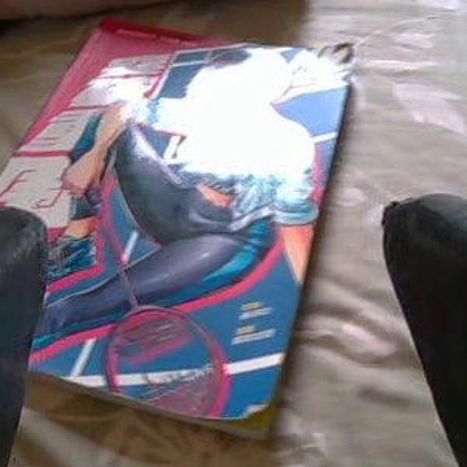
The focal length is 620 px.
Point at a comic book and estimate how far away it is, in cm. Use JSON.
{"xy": [172, 164], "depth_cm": 29.2}
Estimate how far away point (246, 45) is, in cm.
34.4
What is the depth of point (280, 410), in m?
0.233
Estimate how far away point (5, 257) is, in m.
0.079
